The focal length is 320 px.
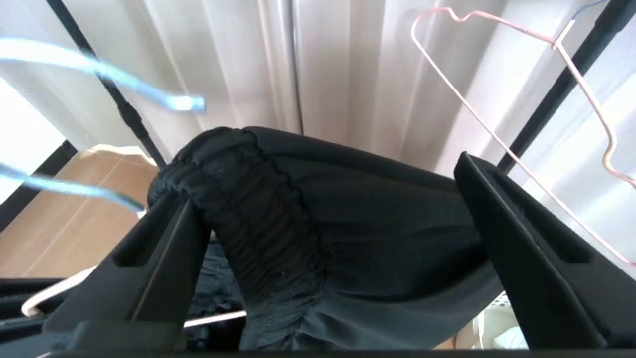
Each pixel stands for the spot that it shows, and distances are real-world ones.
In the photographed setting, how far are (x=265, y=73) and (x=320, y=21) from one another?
20.8 centimetres

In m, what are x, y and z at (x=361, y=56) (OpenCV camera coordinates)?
(0.100, -0.266, 0.683)

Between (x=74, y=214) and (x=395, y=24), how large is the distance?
1.508 m

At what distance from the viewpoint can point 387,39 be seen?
0.637m

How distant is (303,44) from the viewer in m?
0.694

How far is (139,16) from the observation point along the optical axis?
0.717 metres

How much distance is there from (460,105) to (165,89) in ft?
2.629

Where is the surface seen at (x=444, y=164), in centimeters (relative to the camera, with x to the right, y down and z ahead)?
(36.8, -4.3, 89.9)

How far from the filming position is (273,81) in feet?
2.641

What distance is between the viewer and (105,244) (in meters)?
1.307

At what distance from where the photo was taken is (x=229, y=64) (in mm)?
791

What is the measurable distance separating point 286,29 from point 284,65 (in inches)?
3.69

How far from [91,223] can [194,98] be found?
0.857 meters

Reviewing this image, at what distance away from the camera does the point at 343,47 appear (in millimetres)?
675

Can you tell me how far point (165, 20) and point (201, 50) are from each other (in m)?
0.097

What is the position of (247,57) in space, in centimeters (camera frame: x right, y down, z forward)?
(-16.0, -29.4, 76.1)

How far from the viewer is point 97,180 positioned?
4.891 ft

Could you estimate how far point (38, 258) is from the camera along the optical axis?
1.263 meters
